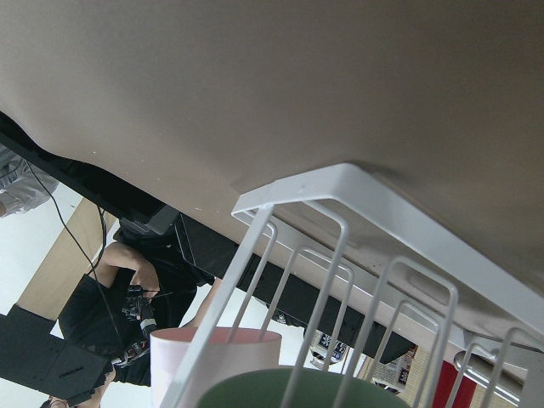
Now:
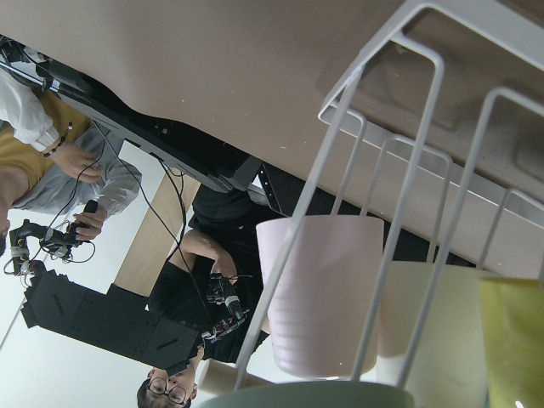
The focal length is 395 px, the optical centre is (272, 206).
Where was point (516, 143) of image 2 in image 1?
[411, 270]
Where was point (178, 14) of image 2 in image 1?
[80, 96]
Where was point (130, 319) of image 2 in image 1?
[31, 344]
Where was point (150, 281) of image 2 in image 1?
[59, 303]
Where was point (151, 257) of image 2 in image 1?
[62, 278]
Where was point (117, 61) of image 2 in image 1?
[20, 107]
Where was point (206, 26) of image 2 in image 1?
[110, 114]
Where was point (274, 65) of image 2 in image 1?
[184, 159]
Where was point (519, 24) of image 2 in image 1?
[405, 214]
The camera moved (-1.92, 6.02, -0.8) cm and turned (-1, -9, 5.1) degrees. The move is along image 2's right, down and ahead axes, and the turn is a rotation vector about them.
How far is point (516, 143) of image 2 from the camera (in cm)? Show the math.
Same point in image 1: (411, 270)
Lens distortion: small
Without the rotation = (411, 270) rotated by (1, 9, -5.1) degrees = (490, 251)
Parallax in y = 251 − 143 = 108 px
Pixels from centre = 251 − 206 = 45 px
Depth = (focal length × move down − pixels from centre × move ahead) ÷ parallax = (395 × 6.02 − 45 × (-0.8)) ÷ 108 = (2377.9 − (-36)) ÷ 108 = 2413.9 ÷ 108 = 22.4 cm
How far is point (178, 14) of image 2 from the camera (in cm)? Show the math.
Same point in image 1: (80, 96)
Lens distortion: small
Without the rotation = (80, 96) rotated by (1, 9, -5.1) degrees = (143, 109)
Parallax in y = 109 − 14 = 95 px
Pixels from centre = 109 − 206 = -97 px
Depth = (focal length × move down − pixels from centre × move ahead) ÷ parallax = (395 × 6.02 − (-97) × (-0.8)) ÷ 95 = (2377.9 − 77.6) ÷ 95 = 2300.3 ÷ 95 = 24.2 cm
